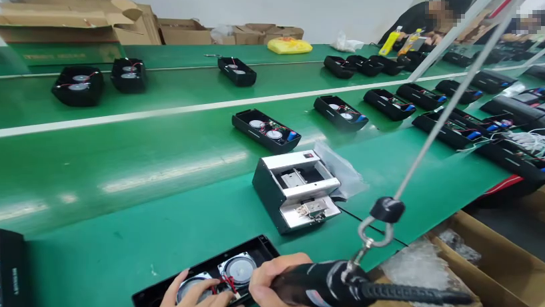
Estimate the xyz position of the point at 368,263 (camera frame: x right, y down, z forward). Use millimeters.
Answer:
(206, 313, 422)

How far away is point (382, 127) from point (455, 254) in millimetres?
778

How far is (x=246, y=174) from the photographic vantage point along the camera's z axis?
55.8 cm

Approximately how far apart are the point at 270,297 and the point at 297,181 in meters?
0.265

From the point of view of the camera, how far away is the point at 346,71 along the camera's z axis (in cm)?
124.6

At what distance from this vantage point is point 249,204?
48.9 cm

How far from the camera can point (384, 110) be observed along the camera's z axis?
0.992 m

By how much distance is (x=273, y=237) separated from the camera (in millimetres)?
431

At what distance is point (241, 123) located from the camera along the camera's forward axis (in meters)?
0.673

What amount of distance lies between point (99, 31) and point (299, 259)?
3.822 feet

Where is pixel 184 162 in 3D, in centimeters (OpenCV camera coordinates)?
(-24.8, 3.5, 57.9)

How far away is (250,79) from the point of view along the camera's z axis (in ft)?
3.165

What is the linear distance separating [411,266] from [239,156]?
87.8 centimetres

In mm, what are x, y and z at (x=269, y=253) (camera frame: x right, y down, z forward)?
(-6, 235, 347)

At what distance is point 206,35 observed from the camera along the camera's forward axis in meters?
2.551

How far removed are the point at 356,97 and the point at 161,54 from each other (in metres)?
1.013

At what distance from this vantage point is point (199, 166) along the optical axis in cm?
56.7

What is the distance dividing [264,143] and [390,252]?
0.482 meters
